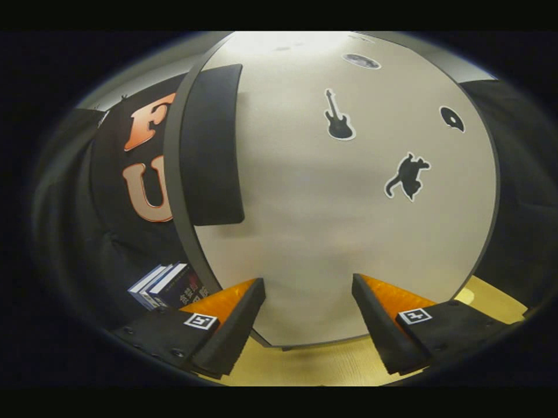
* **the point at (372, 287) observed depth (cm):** 12.1
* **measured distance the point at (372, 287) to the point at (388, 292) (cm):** 1.6
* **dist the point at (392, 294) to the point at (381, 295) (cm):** 0.9
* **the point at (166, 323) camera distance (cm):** 6.9
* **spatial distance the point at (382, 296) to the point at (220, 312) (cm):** 10.9
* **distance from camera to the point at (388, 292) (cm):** 10.5
